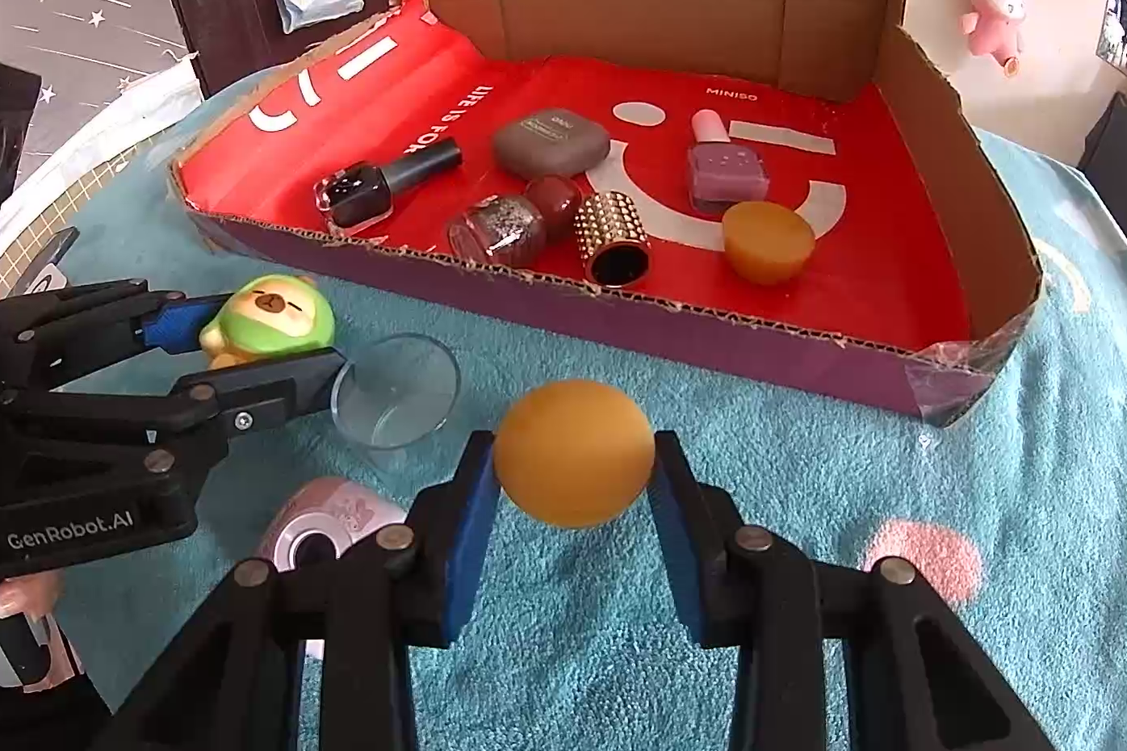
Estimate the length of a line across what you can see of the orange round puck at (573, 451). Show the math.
Real size ≈ 3.6 cm
Edge pixels: (573, 379), (573, 529)
Apparent size = 529 - 379 = 150 px
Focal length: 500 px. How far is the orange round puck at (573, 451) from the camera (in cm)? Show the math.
Depth = focal length · real size / apparent size = 500 · 3.6 / 150 = 12.0 cm
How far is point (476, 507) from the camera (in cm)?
8.9
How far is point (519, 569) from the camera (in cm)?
12.2
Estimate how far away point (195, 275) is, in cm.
21.9
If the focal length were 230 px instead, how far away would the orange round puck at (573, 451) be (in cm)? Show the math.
Depth = focal length · real size / apparent size = 230 · 3.6 / 150 = 5.5 cm
